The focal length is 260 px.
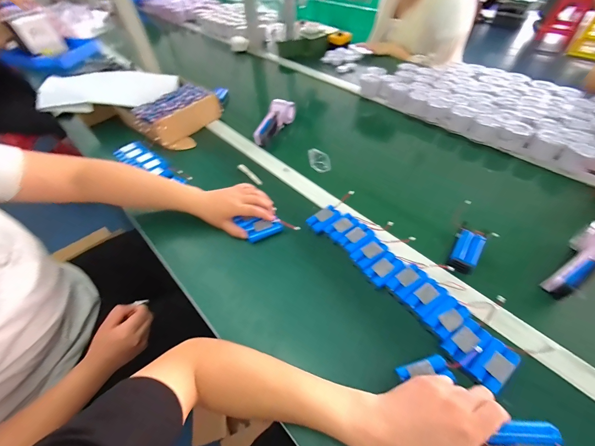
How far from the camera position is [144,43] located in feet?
2.823

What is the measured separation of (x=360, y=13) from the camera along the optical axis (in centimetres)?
127.9

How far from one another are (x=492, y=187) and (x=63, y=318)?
1042mm

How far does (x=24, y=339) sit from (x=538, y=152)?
3.512 feet

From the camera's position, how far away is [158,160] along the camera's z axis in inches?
25.41

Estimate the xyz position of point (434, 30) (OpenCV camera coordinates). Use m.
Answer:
(0.492, -0.690, 0.947)

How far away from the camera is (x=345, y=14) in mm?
1316

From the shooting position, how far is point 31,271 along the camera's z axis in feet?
1.397

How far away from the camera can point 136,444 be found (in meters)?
0.224

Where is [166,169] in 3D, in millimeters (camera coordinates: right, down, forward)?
(-309, -127, 623)

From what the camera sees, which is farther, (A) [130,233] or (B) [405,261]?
(A) [130,233]

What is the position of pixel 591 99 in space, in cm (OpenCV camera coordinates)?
(78.1, -32.9, 70.1)

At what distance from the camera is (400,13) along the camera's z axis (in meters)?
1.046

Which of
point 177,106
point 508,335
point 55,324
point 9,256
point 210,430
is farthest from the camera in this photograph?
point 210,430

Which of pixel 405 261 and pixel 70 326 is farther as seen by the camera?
pixel 70 326

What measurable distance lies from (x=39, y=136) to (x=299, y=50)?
1.544 metres

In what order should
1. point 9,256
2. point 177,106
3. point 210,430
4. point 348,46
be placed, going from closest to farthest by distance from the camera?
point 9,256 < point 177,106 < point 210,430 < point 348,46

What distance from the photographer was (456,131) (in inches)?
27.11

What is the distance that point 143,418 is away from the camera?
0.235m

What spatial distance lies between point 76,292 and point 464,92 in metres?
1.064

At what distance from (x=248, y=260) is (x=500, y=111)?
2.398ft

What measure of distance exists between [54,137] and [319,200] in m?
1.811

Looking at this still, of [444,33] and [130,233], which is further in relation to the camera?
[444,33]
